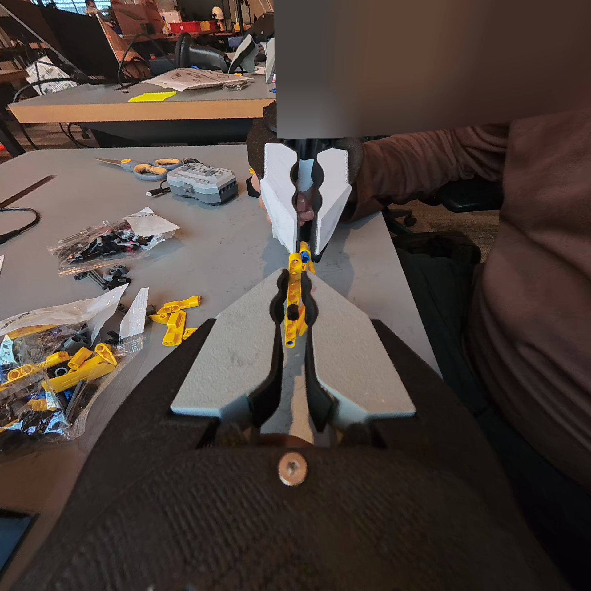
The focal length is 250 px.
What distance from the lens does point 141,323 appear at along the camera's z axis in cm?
20.8

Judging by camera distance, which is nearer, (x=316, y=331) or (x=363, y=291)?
(x=316, y=331)

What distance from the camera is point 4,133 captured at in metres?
1.60

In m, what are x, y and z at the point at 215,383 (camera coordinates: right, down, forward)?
(-0.023, 0.025, 0.071)

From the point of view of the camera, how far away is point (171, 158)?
0.48 metres

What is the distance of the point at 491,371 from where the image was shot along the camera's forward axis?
0.855ft

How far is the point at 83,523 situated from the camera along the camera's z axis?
46 millimetres

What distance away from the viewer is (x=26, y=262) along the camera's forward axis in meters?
0.29

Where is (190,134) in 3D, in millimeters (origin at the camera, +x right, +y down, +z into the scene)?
(-244, -375, 578)

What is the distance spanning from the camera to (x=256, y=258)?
285mm

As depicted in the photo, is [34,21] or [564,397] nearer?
[564,397]

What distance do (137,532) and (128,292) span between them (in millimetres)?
259

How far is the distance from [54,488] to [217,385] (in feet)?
0.54

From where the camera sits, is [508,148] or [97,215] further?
[97,215]

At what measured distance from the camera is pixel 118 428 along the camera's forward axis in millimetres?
60

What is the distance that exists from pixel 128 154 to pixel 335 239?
1.763 feet

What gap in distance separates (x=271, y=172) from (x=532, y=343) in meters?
0.26

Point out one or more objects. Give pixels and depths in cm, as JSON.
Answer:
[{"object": "bench", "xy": [223, 230], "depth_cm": 32.6}, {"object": "grey battery box", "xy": [203, 182], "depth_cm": 35.0}]
